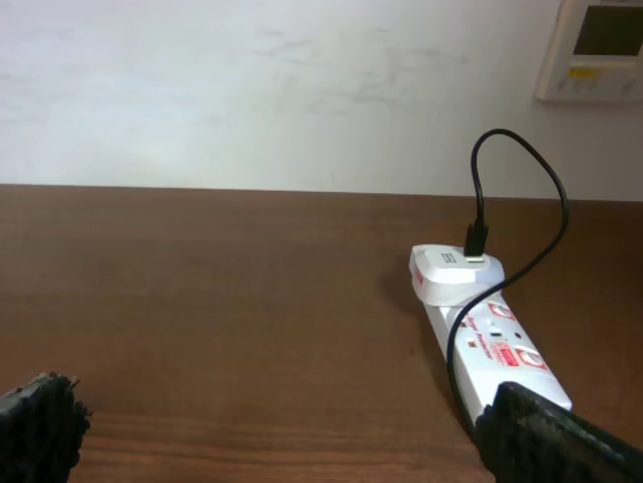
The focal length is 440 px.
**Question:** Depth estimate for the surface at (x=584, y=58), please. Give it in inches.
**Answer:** ~21.9 inches

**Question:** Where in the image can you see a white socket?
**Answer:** (x=490, y=341)

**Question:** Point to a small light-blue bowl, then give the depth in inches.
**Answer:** I don't see any small light-blue bowl in this image.

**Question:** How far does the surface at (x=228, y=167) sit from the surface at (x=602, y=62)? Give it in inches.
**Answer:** ~19.4 inches

